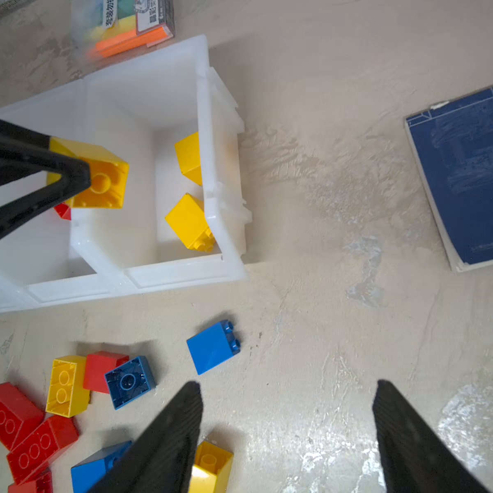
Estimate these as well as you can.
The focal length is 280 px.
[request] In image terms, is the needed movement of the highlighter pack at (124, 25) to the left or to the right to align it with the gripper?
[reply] Right.
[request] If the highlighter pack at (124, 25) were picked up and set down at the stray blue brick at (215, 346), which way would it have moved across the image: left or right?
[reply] Right.
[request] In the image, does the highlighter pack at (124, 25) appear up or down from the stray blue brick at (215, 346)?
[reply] Up.
